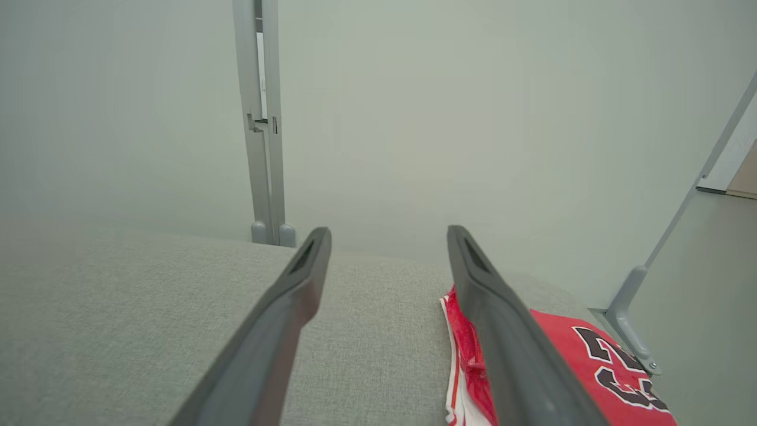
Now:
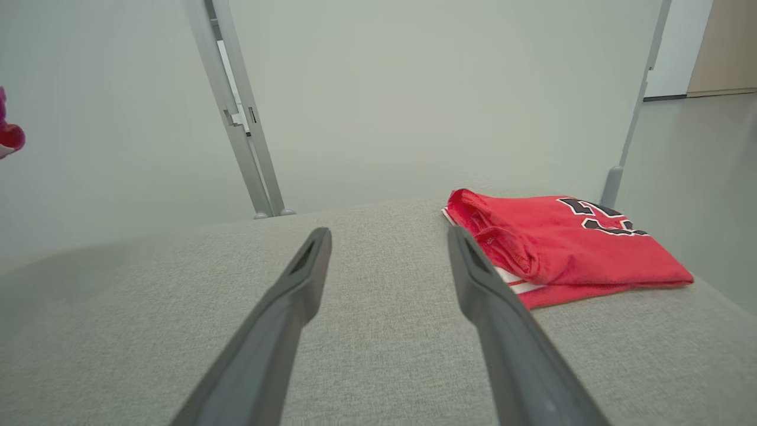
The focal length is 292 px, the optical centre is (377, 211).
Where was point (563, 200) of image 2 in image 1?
[579, 330]
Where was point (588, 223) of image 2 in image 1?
[601, 375]
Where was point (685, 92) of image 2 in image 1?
[725, 189]
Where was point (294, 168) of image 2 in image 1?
[303, 187]
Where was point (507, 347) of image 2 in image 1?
on the gripper
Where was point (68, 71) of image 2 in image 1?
[102, 37]
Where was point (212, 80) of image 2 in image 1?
[242, 80]
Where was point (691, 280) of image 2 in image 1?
out of view
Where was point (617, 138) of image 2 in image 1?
[649, 238]
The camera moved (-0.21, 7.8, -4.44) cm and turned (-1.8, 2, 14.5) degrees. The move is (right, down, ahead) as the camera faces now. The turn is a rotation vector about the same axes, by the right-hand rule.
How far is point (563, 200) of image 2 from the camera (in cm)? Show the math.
In image 1: (579, 330)
Lens distortion: small
Corrected for the turn = (579, 330) rotated by (1.8, -2, -14.5) degrees = (584, 266)
Shift in y = 266 - 200 = 66 px
Pixels from centre = 266 - 211 = 55 px
Depth = (focal length · move down - pixels from centre · move ahead) / shift = (292 · 7.8 - 55 · (-4.44)) / 66 = (2277.6 - (-244.2)) / 66 = 2521.8 / 66 = 38.2 cm
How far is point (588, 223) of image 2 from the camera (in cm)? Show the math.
In image 1: (601, 375)
Lens distortion: small
Corrected for the turn = (601, 375) rotated by (1.8, -2, -14.5) degrees = (613, 302)
Shift in y = 302 - 223 = 79 px
Pixels from centre = 302 - 211 = 91 px
Depth = (focal length · move down - pixels from centre · move ahead) / shift = (292 · 7.8 - 91 · (-4.44)) / 79 = (2277.6 - (-404.04)) / 79 = 2681.64 / 79 = 33.9 cm
